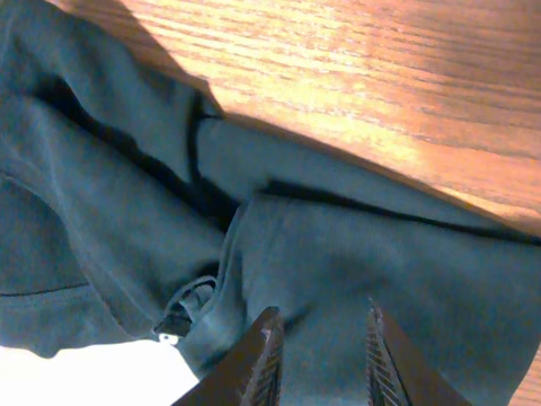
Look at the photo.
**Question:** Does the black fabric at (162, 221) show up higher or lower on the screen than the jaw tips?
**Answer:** higher

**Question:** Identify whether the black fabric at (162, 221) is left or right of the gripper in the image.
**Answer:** left

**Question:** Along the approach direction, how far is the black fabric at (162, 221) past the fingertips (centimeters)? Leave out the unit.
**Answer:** 10.2

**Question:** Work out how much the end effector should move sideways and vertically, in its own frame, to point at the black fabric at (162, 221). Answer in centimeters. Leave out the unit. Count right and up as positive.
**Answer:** -8.8, -2.1

